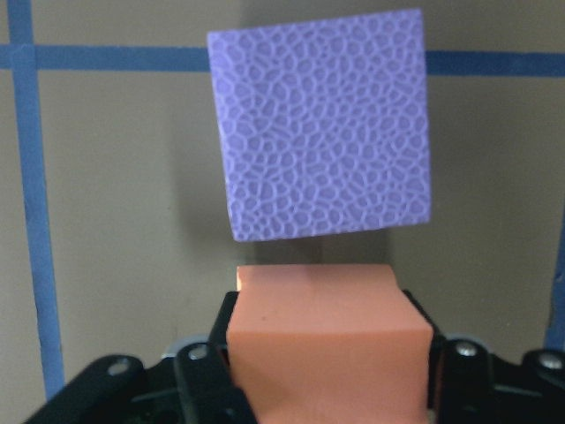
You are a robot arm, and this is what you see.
Along the camera's viewing axis, the purple block at (322, 123) is 114 mm out.
From the lens, the orange block at (327, 332) is about 111 mm away.
Going straight from point (242, 211) to the purple block at (322, 123) covers 34 mm.
The camera is separated from point (105, 187) by 181 mm.
Between point (242, 211) and point (48, 108), the greater distance from the camera belongs to point (48, 108).
The straight-line distance between the orange block at (327, 332) and point (542, 201) is 131 mm.
